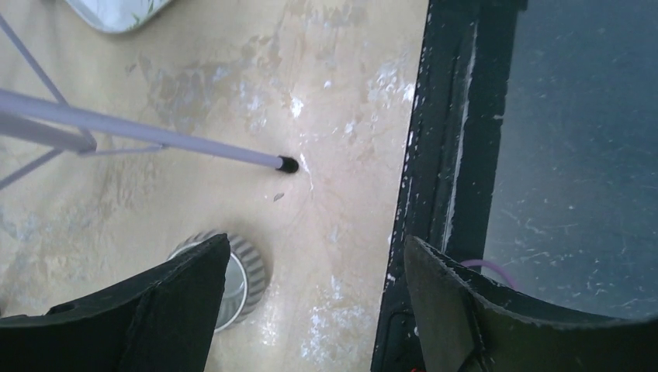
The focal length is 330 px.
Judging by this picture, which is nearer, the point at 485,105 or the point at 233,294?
the point at 233,294

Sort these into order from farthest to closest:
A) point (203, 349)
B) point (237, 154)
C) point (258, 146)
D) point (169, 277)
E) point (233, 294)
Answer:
point (258, 146)
point (233, 294)
point (237, 154)
point (203, 349)
point (169, 277)

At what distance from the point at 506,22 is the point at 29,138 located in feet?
1.714

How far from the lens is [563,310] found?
0.073 m

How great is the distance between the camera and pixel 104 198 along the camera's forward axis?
0.383 m

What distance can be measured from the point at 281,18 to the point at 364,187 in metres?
0.233

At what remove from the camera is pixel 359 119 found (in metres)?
0.406

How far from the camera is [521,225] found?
1.303 ft

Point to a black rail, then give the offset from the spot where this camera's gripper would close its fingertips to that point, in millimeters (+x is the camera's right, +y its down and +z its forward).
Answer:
[443, 155], offset (140, -65, 255)

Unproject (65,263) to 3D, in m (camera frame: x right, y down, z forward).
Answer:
(-0.306, 0.086, 0.376)

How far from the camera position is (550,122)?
0.410 metres

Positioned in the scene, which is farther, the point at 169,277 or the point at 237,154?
the point at 237,154

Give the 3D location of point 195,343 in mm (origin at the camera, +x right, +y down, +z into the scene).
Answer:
(-47, 52, 111)

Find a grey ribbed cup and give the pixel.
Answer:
(236, 280)

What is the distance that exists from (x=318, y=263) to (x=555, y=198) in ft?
0.979

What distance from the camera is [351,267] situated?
39.1cm

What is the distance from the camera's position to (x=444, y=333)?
9.7 centimetres

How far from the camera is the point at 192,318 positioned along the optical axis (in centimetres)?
10.8

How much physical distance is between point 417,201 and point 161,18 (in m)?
0.384
